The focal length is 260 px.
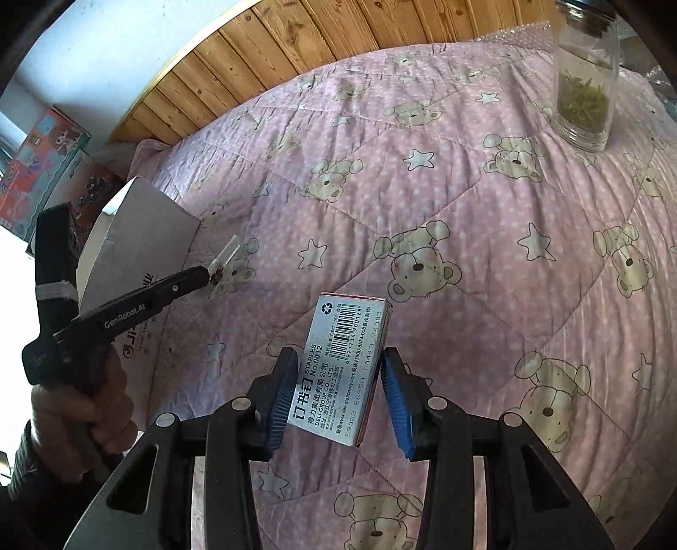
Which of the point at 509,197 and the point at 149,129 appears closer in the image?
the point at 509,197

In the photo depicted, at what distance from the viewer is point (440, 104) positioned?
222mm

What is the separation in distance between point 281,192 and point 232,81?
17.81 inches

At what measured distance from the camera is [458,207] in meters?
0.17

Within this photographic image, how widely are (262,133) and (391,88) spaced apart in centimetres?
21.0

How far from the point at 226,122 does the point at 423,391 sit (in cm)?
64.7

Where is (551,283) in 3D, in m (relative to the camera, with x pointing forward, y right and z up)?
(0.125, 0.136, 0.002)

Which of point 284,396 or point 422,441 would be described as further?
point 284,396

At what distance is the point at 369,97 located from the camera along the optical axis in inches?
10.97

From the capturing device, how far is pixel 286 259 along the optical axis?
0.23m

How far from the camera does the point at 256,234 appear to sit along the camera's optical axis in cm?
25.6

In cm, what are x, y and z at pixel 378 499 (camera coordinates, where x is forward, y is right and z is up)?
(12.2, 2.5, -13.3)

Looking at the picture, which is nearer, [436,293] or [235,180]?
[436,293]

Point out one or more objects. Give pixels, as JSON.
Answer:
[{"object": "glass jar", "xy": [585, 80]}]

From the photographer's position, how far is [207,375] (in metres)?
0.22

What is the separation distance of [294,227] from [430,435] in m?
0.21

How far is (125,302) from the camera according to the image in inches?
4.59

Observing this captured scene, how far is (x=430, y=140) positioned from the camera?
0.680ft
